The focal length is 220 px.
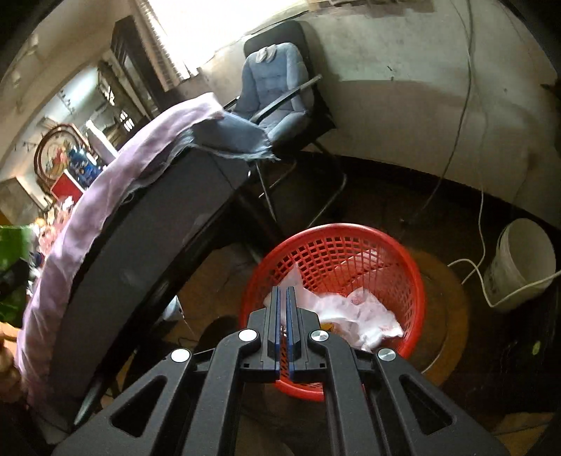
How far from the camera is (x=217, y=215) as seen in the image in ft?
0.860

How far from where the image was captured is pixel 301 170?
1350 mm

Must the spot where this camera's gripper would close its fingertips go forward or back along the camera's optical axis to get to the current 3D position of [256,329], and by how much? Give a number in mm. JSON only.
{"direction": "back", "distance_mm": 43}

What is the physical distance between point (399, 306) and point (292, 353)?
0.210 m

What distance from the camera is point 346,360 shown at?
0.063 m

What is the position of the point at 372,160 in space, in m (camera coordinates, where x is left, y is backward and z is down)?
(-0.454, -0.971, -0.397)

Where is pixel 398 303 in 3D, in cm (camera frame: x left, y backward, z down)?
(-14.3, -23.0, 7.9)

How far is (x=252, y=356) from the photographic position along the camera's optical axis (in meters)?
0.071

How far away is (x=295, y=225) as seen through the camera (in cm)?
108.2

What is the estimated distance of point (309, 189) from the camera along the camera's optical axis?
1.204 m

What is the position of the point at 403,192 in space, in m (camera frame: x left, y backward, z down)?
(-0.600, -0.931, -0.230)

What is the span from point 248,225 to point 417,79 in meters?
0.781

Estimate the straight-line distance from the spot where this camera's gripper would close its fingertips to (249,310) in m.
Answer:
0.137

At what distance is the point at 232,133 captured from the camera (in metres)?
0.225

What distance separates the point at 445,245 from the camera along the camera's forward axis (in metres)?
0.696

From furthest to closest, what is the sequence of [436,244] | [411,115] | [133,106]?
[133,106], [436,244], [411,115]

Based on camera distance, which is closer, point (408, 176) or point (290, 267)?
point (290, 267)

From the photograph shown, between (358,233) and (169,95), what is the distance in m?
2.004

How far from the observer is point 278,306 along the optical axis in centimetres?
10.6

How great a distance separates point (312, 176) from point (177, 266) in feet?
3.748

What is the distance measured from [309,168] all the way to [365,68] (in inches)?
30.51

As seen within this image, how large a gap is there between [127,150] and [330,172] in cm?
119.1

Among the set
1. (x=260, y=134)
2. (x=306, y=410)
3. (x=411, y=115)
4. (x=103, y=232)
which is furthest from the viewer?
(x=411, y=115)

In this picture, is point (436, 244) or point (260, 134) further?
point (436, 244)

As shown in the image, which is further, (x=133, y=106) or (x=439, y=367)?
(x=133, y=106)

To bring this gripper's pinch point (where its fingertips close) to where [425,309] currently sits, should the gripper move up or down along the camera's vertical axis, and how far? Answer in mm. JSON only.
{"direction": "down", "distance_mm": 29}

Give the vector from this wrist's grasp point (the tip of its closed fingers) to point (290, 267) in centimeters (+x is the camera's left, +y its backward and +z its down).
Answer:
(-1.1, -16.5, 0.2)
